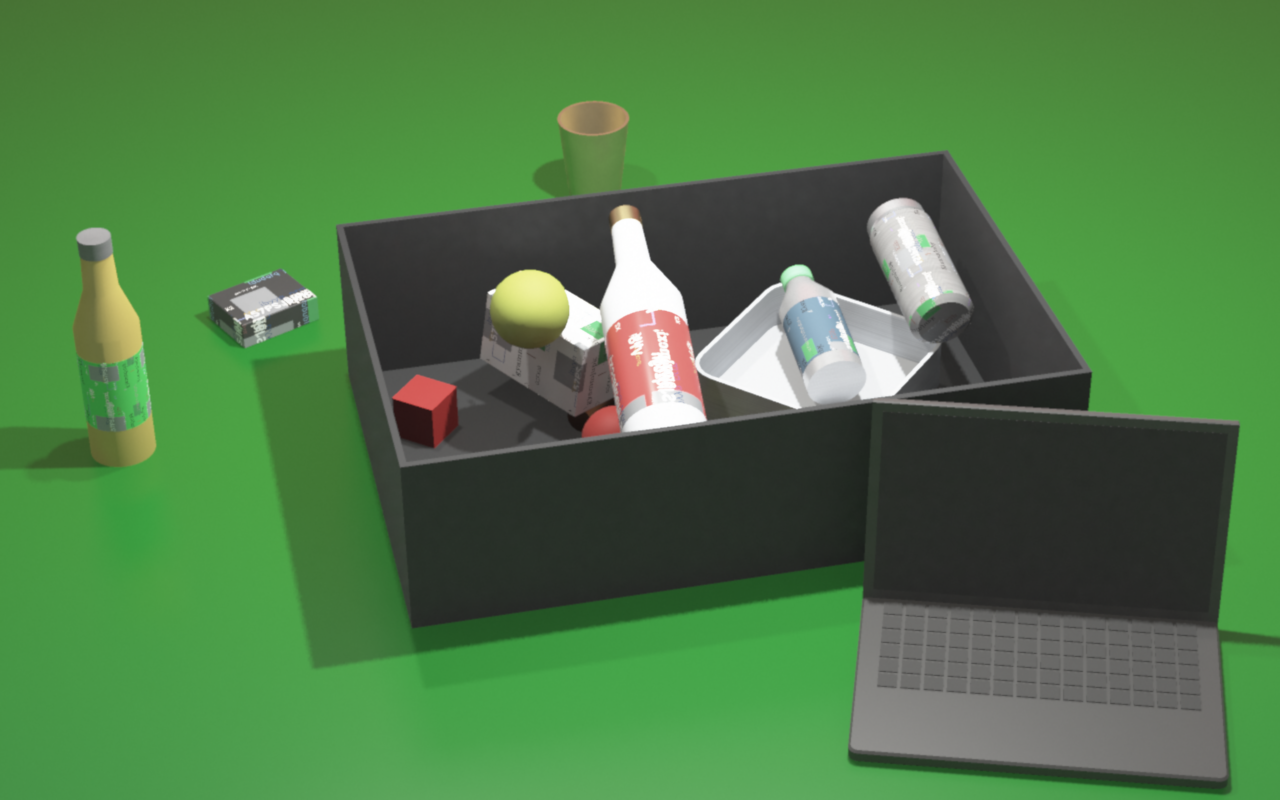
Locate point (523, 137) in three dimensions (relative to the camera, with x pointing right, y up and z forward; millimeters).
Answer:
(-130, 292, 3069)

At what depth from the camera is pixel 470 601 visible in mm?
2356

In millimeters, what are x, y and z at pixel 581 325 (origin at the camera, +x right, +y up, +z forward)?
(-54, 69, 2556)

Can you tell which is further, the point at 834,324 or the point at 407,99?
the point at 407,99

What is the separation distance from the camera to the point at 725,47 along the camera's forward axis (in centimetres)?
324.4

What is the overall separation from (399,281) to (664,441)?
0.432 meters

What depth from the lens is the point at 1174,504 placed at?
229.7 cm

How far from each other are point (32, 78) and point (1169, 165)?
130.1cm

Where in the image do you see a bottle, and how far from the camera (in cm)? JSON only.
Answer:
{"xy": [110, 360], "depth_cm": 249.1}

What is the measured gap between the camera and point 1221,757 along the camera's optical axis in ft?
7.202

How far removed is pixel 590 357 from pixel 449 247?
0.191 m

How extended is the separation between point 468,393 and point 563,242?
0.562 feet

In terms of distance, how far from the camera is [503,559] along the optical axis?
233.8 cm

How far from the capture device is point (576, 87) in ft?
10.384

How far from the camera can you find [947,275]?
8.357 ft

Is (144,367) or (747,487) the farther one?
(144,367)

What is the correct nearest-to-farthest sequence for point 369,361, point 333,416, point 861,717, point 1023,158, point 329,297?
1. point 861,717
2. point 369,361
3. point 333,416
4. point 329,297
5. point 1023,158

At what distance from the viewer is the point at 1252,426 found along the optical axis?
2.594 m

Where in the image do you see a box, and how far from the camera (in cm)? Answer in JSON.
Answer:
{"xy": [263, 307], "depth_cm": 273.1}
